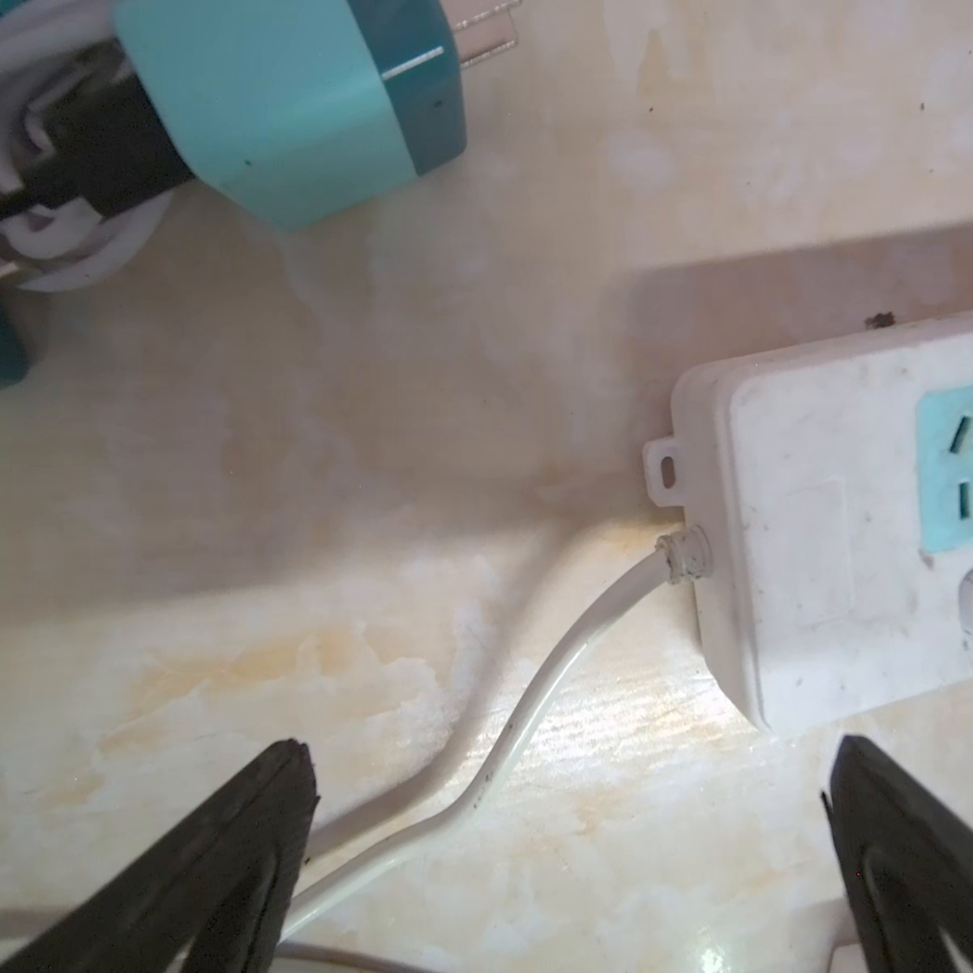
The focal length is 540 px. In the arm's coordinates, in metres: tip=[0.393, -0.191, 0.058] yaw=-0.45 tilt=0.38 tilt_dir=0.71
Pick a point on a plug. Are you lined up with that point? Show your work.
Plug: at (301, 92)
Spot straight below the gripper: (531, 651)
Error right in the image ≈ -0.038 m
Error up in the image ≈ 0.102 m
Image right, in the arm's axes = (cos(yaw), sin(yaw)) = (cos(-0.45), sin(-0.45)) = (0.900, -0.435)
Image up, in the arm's axes = (-sin(yaw), cos(yaw)) = (0.435, 0.900)
Move = error right · image right + error up · image up = -0.038 · (0.900, -0.435) + 0.102 · (0.435, 0.900) = (0.010, 0.108) m
Target = tip + move = (0.393, -0.191) + (0.010, 0.108) = (0.403, -0.083) m
Distance to move = √(0.010² + 0.108²) = 0.108 m
Lined up (within 0.02 m)? 0.108 ≥ 0.02, so no
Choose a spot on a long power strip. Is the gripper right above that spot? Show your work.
Long power strip: at (874, 539)
Spot straight below the gripper: (531, 651)
Error right in the image ≈ 0.072 m
Error up in the image ≈ 0.031 m
Image right, in the arm's axes = (cos(yaw), sin(yaw)) = (cos(-0.45), sin(-0.45)) = (0.900, -0.435)
Image up, in the arm's axes = (-sin(yaw), cos(yaw)) = (0.435, 0.900)
Move = error right · image right + error up · image up = 0.072 · (0.900, -0.435) + 0.031 · (0.435, 0.900) = (0.078, -0.003) m
Target = tip + move = (0.393, -0.191) + (0.078, -0.003) = (0.471, -0.194) m
Distance to move = √(0.078² + (-0.003)²) = 0.078 m
Lined up (within 0.02 m)? 0.078 ≥ 0.02, so no
